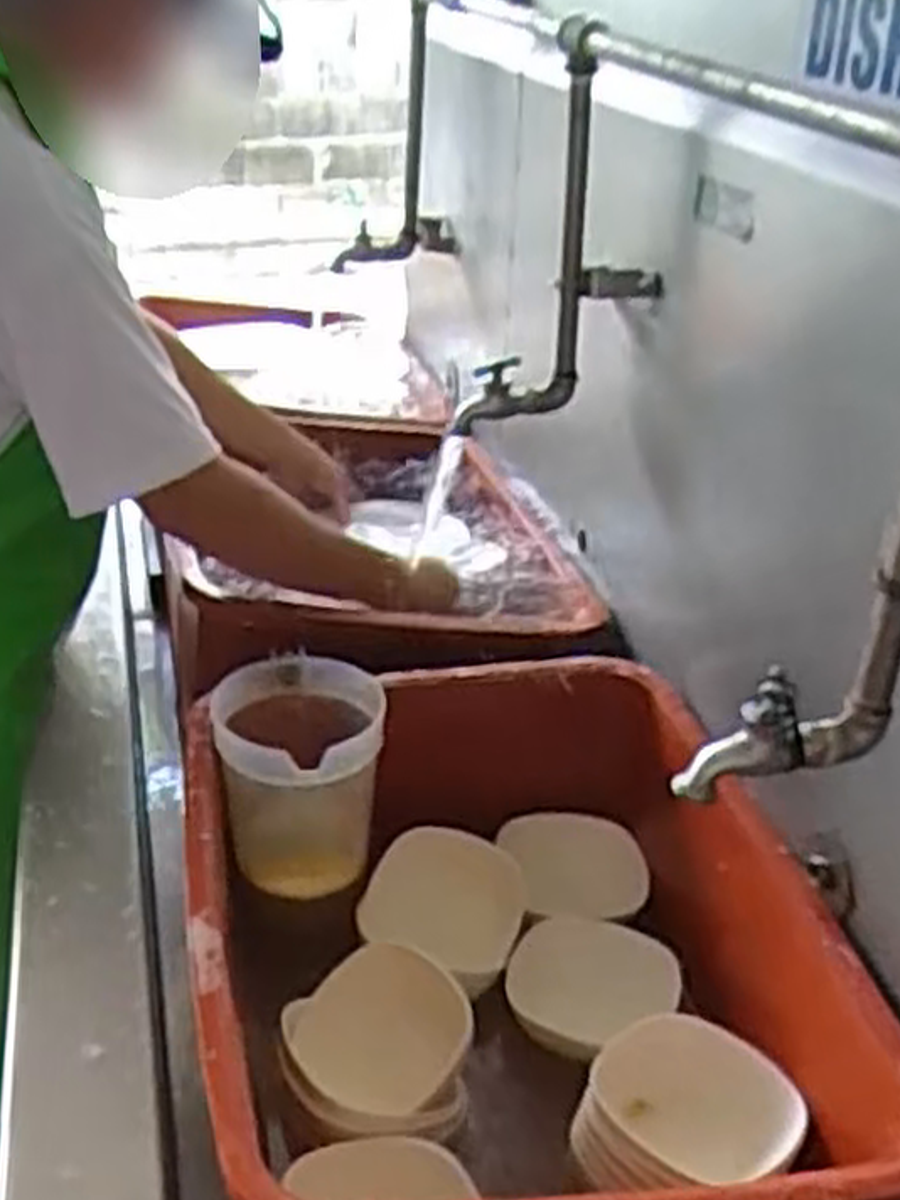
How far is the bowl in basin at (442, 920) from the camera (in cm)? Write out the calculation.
Endpoints: (374, 866), (514, 943)
Actual size ≈ 14.2 cm
Size in the image = √((514 - 374)² + (943 - 866)²) = 160 px
Focal length ≈ 1270 px
Depth = focal length · actual size / size in the image = 1270 · 14.2 / 160 = 112.7 cm
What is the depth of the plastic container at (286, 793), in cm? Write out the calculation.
Endpoints: (299, 654), (299, 901)
Actual size ≈ 21.9 cm
Size in the image = 901 - 654 = 247 px
Depth = focal length · actual size / size in the image = 1270 · 21.9 / 247 = 112.6 cm
